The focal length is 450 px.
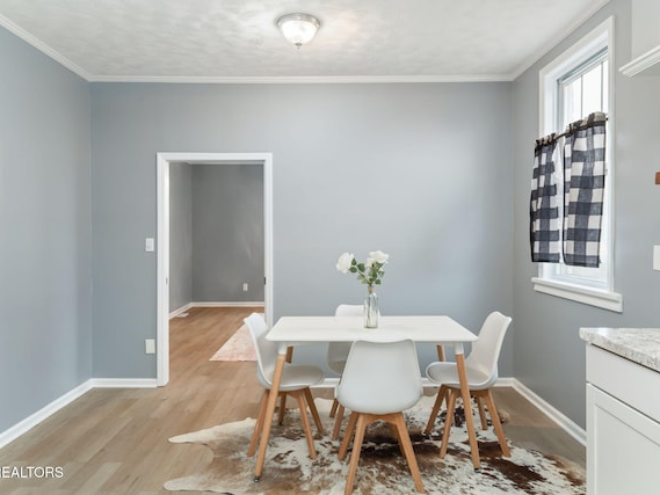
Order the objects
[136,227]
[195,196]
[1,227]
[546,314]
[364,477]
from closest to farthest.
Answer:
[364,477] < [1,227] < [546,314] < [136,227] < [195,196]

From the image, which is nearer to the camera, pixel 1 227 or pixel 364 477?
pixel 364 477

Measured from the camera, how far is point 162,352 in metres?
3.86

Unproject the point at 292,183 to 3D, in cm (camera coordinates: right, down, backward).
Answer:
(-32, -55, -386)

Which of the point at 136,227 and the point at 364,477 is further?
the point at 136,227

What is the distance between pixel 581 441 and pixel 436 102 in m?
2.75

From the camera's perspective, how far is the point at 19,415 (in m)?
2.91

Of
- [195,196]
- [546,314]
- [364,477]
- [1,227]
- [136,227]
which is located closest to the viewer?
[364,477]

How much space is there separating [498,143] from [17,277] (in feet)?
12.4

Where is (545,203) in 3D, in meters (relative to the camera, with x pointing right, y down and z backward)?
(1.48, -0.30, -3.06)

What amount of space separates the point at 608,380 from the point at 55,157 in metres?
3.67

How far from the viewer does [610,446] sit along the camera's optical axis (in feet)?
4.54

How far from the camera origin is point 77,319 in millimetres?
3636

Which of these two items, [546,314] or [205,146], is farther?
[205,146]

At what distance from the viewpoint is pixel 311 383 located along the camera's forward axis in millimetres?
2551

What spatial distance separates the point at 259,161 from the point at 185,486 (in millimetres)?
2572

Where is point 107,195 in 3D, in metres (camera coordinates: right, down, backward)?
(-1.92, -0.45, -3.84)

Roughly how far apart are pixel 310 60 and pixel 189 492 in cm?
299

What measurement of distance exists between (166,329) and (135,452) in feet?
4.48

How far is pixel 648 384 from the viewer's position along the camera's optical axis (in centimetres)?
121

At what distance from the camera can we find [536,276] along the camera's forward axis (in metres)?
3.42

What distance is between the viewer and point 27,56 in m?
3.02

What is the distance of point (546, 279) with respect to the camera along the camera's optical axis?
10.7 feet
